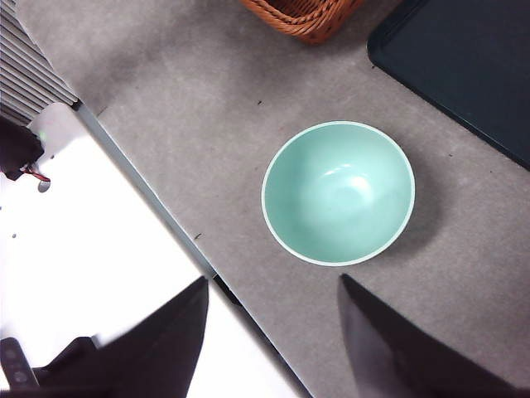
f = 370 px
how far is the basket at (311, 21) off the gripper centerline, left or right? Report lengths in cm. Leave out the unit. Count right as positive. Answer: +3.6
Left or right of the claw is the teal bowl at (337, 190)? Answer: right
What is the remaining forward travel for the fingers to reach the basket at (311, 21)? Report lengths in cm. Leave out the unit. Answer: 27.4
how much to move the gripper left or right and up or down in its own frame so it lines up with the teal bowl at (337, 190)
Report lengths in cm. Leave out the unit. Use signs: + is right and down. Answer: +6.1, +4.7
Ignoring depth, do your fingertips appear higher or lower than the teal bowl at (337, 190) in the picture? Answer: lower
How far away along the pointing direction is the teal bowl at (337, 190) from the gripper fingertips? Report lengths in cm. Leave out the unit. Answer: 22.2
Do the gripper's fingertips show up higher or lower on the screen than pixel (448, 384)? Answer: higher
